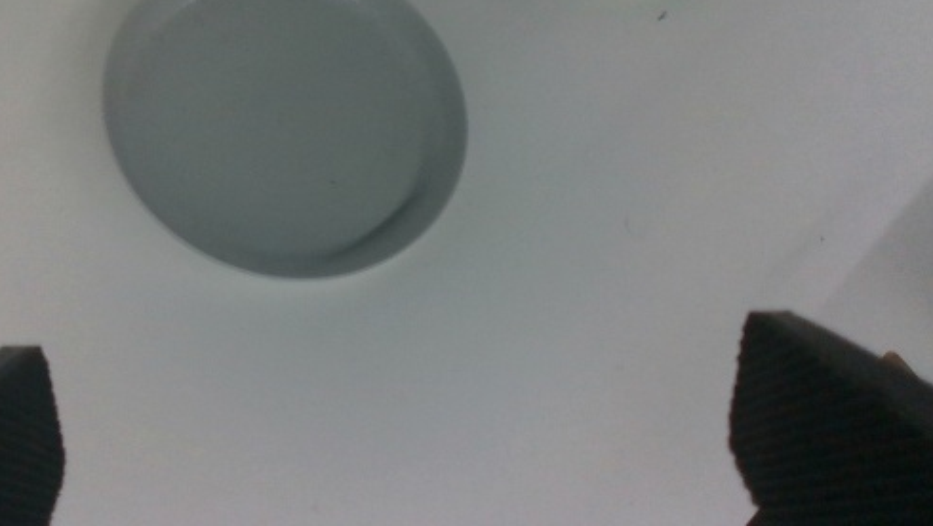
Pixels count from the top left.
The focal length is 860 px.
**If the jaws kept going straight ahead, would they pass within 4cm of the grey bowl @ (284,111)?
1. No 2. Yes**
1.

**After a 21cm push forward along its pointing axis, is the end effector still shy of the grey bowl @ (284,111)?
1. No 2. Yes**
2.

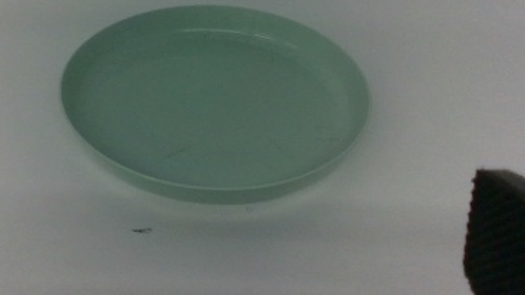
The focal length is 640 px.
**After a 60cm push forward along its pointing axis, is the end effector still shy of the green bowl @ (213,100)?
1. Yes 2. No**
2.

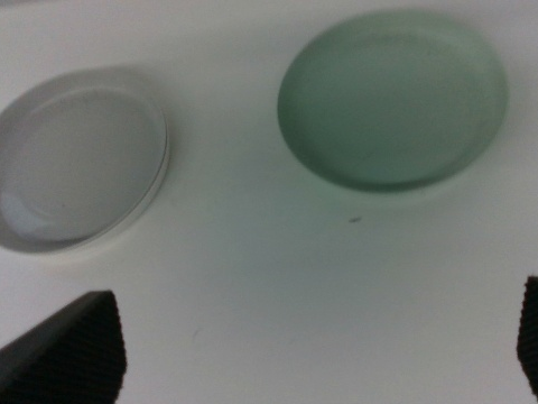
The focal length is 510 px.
**After a 79cm push forward along its pointing axis, is the end effector still shy of the grey bowl @ (68,168)?
1. No 2. Yes**
1.

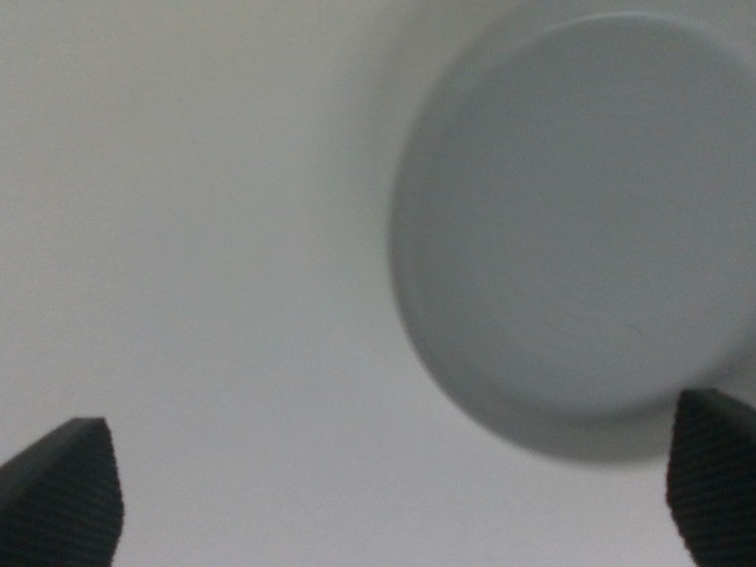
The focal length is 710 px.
**After a 30cm push forward along its pointing axis, is the end effector still shy of the grey bowl @ (613,221)?
1. No 2. Yes**
1.

